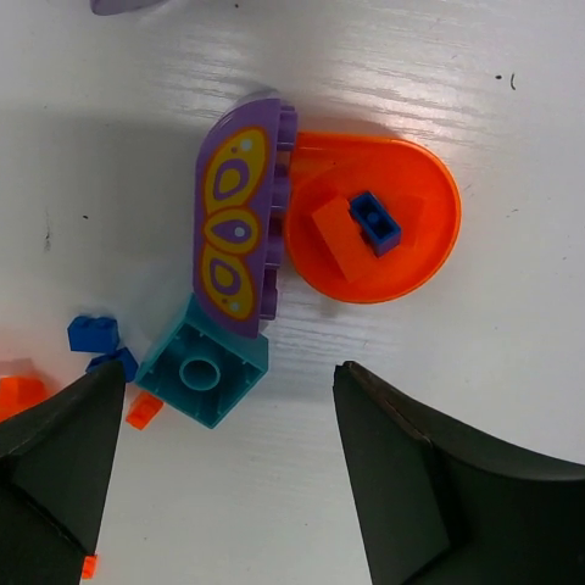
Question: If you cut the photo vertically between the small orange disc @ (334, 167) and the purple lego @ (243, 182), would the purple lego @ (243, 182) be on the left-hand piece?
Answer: yes

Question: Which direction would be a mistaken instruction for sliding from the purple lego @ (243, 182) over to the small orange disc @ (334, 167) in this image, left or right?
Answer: left

